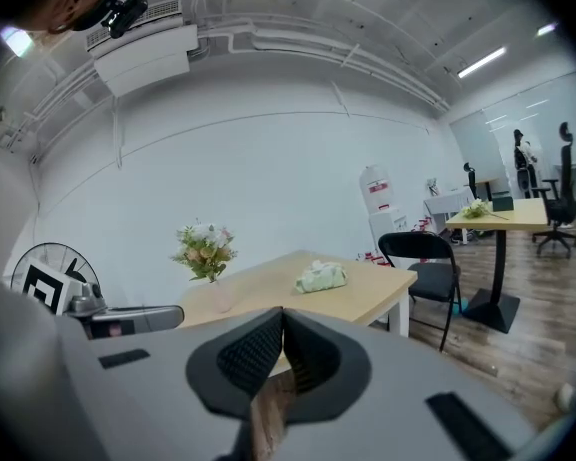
| the surface at (196, 283)/the surface at (399, 244) closer to camera | the surface at (399, 244) |
| closer one (the surface at (355, 105), the surface at (297, 169)) | the surface at (297, 169) |
| depth at the surface at (209, 160) | 1.15 m |
| line length the surface at (297, 169) to the surface at (355, 105) | 1.43 m |
| the surface at (269, 120)–the surface at (399, 244) distance | 1.52 m |
| the surface at (353, 131) z distance from camera | 1.56 m |
